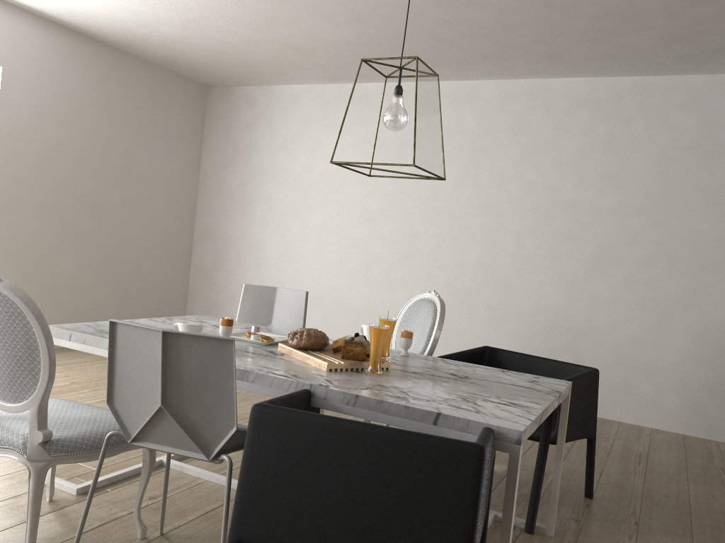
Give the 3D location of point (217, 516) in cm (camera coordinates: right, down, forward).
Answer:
(-51, 86, 221)

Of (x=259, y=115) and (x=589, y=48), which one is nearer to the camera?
(x=589, y=48)

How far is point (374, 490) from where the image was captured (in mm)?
1408

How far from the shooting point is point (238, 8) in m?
3.84

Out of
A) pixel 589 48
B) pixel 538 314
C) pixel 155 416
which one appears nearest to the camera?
pixel 155 416

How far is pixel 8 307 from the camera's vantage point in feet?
5.48

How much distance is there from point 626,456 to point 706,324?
1200 mm

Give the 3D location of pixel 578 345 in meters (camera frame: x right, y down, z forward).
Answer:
(1.53, 0.52, 4.45)

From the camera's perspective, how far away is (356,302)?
523 cm

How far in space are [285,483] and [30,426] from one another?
784 mm

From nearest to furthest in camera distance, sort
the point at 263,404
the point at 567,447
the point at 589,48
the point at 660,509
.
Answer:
the point at 263,404
the point at 660,509
the point at 567,447
the point at 589,48

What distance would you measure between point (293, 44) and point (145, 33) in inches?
42.9

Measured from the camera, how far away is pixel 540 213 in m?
4.58

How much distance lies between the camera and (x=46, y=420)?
174 centimetres

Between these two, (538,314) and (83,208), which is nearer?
(538,314)

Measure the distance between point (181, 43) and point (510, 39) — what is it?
2406 millimetres

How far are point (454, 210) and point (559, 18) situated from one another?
1725mm

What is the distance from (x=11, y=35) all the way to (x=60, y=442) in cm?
355

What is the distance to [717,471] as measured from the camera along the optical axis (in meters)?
3.40

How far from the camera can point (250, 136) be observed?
573cm

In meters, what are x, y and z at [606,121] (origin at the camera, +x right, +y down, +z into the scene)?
(1.71, -1.05, 4.39)

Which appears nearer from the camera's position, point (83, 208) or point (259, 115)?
point (83, 208)

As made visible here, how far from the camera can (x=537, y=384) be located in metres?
2.21
